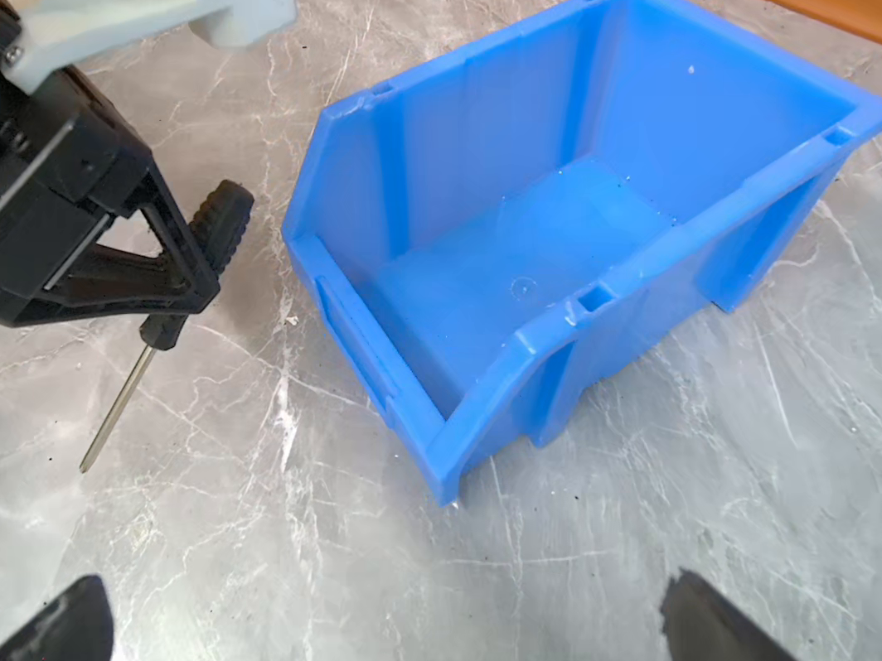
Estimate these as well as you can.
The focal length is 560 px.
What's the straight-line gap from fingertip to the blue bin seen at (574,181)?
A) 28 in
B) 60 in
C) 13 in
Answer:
C)
